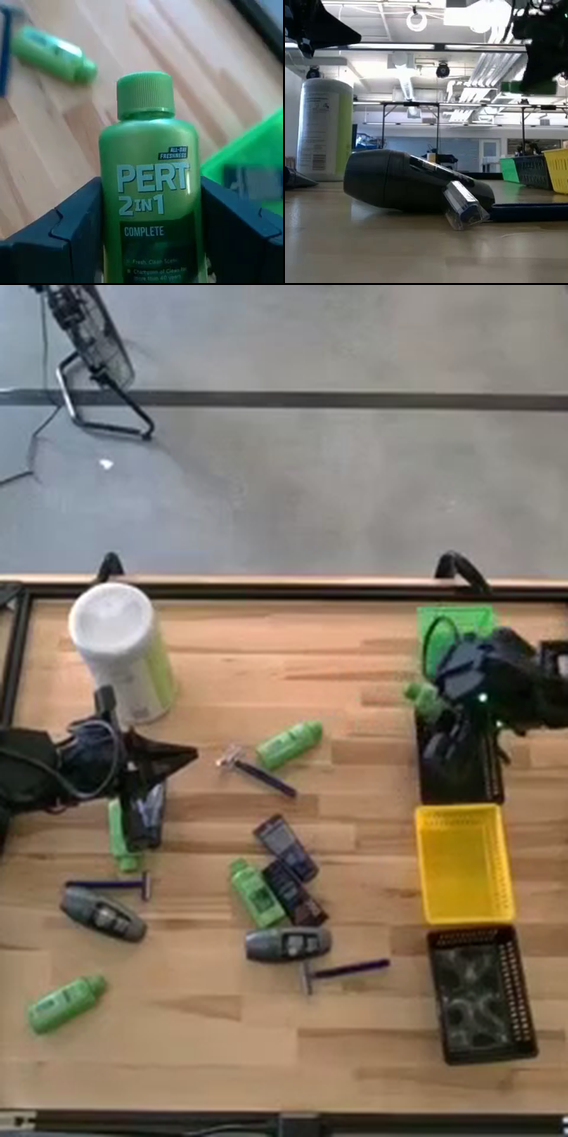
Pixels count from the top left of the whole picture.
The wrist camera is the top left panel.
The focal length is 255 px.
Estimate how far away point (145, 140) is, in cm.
8.2
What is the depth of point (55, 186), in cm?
26.7
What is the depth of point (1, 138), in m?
0.275
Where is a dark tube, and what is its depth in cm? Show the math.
Pixel: (274, 182)
Endpoints: (273, 200), (275, 169)
Apparent span = √((275 − 273)² + (200 − 169)²) = 31 px
True span ≈ 3.3 cm
Depth = focal length × true span ÷ apparent span = 255 × 3.3 ÷ 31 = 27.1 cm
